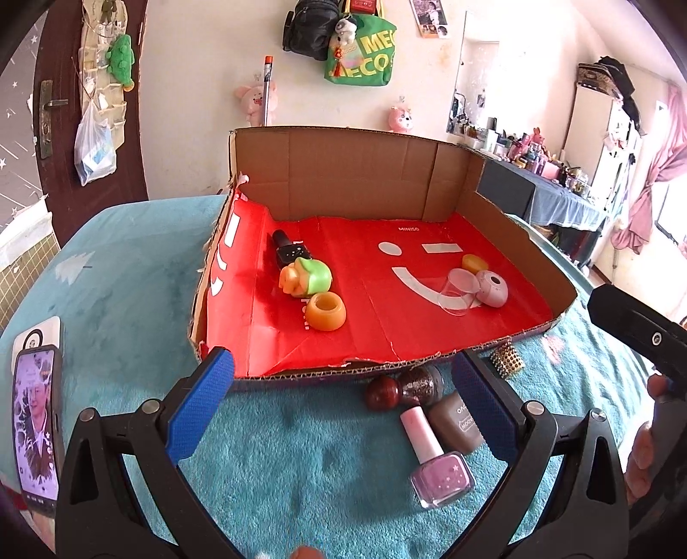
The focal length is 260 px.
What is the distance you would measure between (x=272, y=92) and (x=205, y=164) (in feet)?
1.687

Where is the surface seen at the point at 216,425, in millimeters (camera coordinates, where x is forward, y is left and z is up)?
(147, 86, -104)

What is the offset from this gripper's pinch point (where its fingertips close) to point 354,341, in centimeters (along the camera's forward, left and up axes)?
(8.8, -1.2, -2.1)

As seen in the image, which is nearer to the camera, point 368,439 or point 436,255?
point 368,439

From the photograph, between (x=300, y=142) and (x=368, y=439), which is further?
(x=300, y=142)

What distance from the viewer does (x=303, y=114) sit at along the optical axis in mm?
1143

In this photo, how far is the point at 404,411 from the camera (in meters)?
0.175

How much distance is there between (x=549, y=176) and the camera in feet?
4.338

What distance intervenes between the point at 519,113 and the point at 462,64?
625 millimetres

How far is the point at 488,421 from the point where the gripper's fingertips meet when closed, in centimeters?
8.0

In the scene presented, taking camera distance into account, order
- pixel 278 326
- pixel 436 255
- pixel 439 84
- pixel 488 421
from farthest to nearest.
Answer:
pixel 439 84
pixel 436 255
pixel 278 326
pixel 488 421

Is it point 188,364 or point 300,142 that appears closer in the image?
point 188,364

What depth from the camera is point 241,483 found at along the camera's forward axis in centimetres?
11.9

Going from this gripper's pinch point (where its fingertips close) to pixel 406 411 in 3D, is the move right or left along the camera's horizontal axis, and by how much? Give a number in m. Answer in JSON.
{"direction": "right", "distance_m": 0.046}

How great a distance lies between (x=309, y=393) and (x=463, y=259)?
251 mm

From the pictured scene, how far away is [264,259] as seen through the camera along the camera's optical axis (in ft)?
0.898

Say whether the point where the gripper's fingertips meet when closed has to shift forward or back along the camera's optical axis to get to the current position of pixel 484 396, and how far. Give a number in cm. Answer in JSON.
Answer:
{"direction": "back", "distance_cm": 5.4}

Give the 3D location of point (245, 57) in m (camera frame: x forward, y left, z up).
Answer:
(0.877, 0.453, 1.025)

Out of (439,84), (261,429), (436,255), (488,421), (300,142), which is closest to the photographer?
(488,421)

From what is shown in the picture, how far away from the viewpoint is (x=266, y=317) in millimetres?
219

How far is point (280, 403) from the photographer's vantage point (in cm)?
17.1

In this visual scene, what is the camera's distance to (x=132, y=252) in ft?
0.922

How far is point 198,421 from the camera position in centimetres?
7.1

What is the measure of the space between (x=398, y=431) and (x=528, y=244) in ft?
0.882

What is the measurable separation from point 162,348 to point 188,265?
120 millimetres

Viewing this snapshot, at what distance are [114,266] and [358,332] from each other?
31.9 centimetres

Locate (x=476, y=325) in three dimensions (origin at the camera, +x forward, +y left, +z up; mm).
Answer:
(248, -141, -53)
